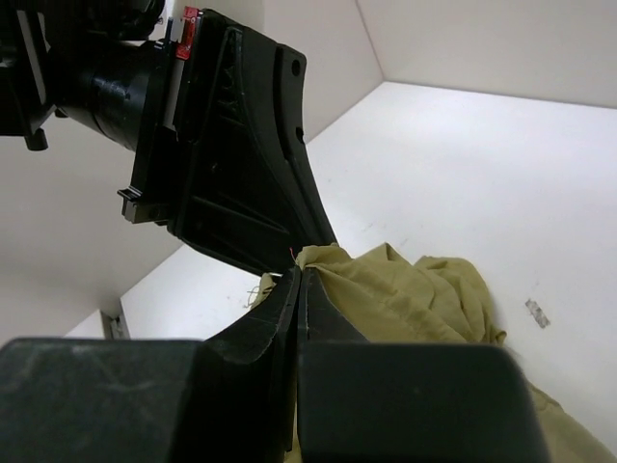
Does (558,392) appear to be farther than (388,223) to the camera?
No

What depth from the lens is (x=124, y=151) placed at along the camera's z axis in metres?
0.608

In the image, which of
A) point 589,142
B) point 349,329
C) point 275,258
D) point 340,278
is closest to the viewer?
point 349,329

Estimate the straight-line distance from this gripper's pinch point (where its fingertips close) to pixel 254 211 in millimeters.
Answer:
44

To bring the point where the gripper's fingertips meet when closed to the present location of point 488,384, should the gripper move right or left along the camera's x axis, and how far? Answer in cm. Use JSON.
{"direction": "right", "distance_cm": 2.0}

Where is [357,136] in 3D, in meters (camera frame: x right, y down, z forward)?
(0.077, -0.176, 0.721)

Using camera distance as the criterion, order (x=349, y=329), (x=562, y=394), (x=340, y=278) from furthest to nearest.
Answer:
(x=562, y=394), (x=340, y=278), (x=349, y=329)

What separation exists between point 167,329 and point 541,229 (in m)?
0.523

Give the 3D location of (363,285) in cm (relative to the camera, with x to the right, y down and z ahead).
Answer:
(2.0, 2.4, 16.3)

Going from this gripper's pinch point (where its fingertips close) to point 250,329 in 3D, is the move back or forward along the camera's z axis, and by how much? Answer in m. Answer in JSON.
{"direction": "back", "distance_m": 0.063}

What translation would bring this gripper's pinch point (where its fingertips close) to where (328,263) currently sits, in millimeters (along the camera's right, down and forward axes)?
(11, -5, 8)

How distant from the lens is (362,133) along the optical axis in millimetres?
723

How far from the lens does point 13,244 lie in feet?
1.863

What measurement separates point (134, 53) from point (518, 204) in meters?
0.428

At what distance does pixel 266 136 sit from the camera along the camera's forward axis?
16.5 centimetres

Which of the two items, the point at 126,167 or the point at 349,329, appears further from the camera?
the point at 126,167

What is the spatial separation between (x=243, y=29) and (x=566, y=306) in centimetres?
35.8

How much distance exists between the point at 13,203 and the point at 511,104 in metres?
0.768

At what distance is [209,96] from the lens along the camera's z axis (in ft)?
0.529

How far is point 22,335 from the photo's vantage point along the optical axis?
625mm

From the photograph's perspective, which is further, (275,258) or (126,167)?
(126,167)

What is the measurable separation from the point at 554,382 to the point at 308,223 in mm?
276

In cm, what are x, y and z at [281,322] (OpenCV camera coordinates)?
(-0.9, 2.2, 9.0)

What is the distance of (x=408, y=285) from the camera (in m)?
0.377

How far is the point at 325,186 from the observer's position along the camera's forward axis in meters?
0.650

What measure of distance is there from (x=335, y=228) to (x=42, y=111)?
410 mm

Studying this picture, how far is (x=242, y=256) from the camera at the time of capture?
0.593 feet
